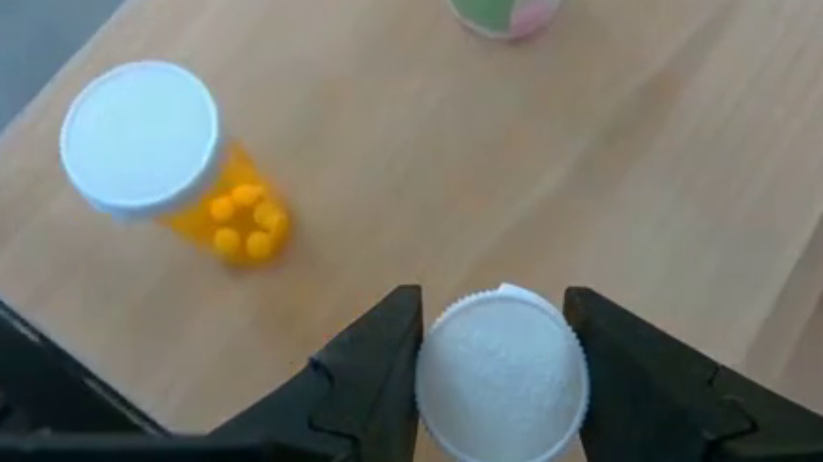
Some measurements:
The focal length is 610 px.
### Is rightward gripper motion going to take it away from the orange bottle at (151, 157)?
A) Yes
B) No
A)

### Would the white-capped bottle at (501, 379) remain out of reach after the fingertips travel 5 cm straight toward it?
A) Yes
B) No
B)

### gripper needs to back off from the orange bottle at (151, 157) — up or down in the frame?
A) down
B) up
A)

